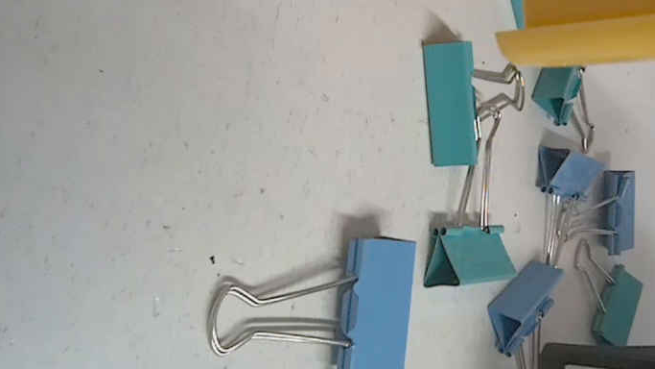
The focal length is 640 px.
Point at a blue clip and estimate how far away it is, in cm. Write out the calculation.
Pixel: (526, 298)
Endpoints: (495, 335), (556, 267)
Apparent size = sqrt((556 - 495)^2 + (335 - 267)^2) = 91 px
Real size: about 5.2 cm
Depth = focal length * real size / apparent size = 640 * 5.2 / 91 = 36.6 cm
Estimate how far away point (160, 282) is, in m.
0.193
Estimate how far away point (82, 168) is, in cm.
17.4
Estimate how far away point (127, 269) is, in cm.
18.5
